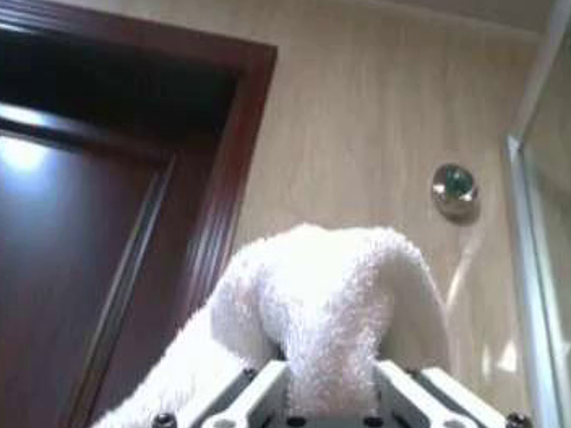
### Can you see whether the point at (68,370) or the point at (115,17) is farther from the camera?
The point at (115,17).

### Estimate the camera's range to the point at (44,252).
99.3 centimeters.

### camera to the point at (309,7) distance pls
121.8 centimeters.

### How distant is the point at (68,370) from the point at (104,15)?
58.4 centimeters.

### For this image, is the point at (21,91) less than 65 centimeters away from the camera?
No.

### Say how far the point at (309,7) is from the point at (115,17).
43.6 centimeters.

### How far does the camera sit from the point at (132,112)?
118.3 centimeters.

